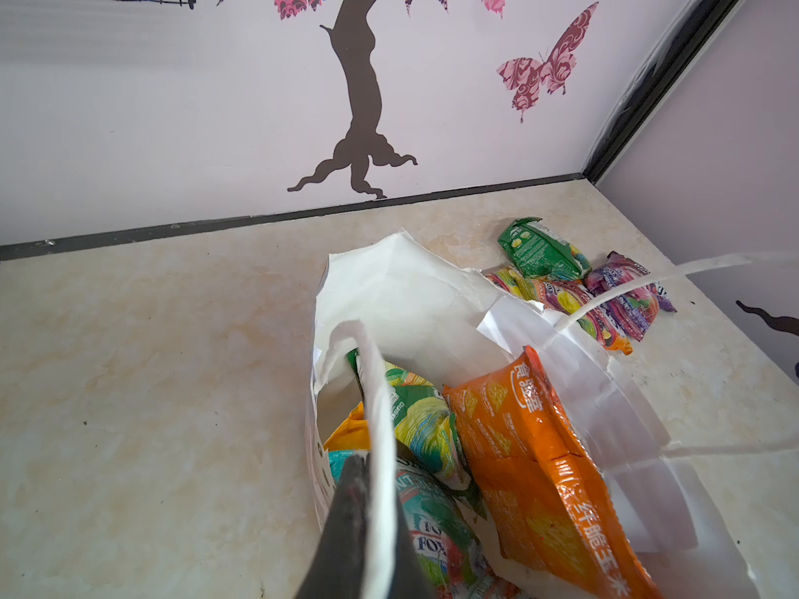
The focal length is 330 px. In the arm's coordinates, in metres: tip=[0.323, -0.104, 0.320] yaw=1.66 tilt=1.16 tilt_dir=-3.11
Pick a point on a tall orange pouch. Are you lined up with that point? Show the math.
Tall orange pouch: pixel (538, 477)
Where the gripper would land if it went straight down: (325, 550)
Offset right in the image ≈ 0.118 m
Offset up in the image ≈ 0.023 m
Image right, in the arm's axes = (cos(yaw), sin(yaw)) = (cos(1.66), sin(1.66)) = (-0.089, 0.996)
Image up, in the arm's axes = (-sin(yaw), cos(yaw)) = (-0.996, -0.089)
Move = offset right · image right + offset up · image up = 0.118 · (-0.089, 0.996) + 0.023 · (-0.996, -0.089) = (-0.033, 0.115) m
Target = tip + move = (0.323, -0.104) + (-0.033, 0.115) = (0.290, 0.011) m
Distance to move = √((-0.033)² + 0.115²) = 0.120 m
Lined up (within 0.02 m)? 0.120 ≥ 0.02, so no
